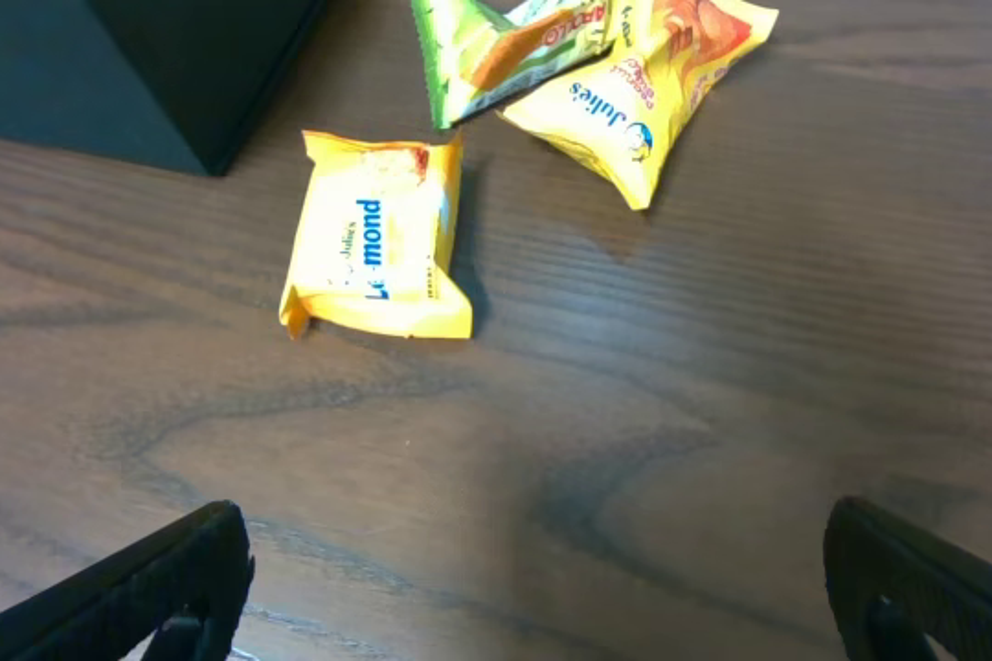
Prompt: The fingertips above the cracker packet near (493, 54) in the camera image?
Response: no

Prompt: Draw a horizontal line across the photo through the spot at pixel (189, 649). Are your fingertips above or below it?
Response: above

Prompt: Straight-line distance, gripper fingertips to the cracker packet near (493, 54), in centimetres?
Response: 19

